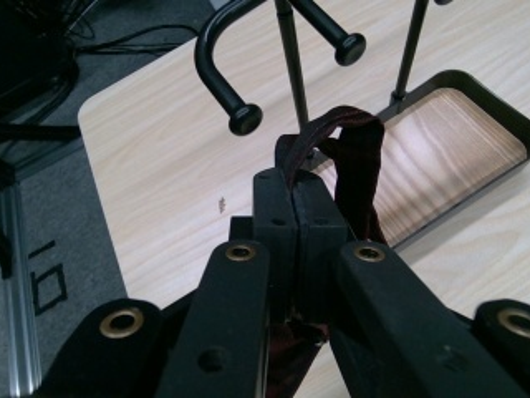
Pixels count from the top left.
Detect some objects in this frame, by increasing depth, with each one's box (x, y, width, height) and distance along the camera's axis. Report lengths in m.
black metal hook stand: [194, 0, 172, 136], 0.128 m
black cable: [25, 60, 55, 64], 1.378 m
black cable: [76, 25, 123, 30], 1.422 m
black cable: [65, 18, 31, 22], 1.513 m

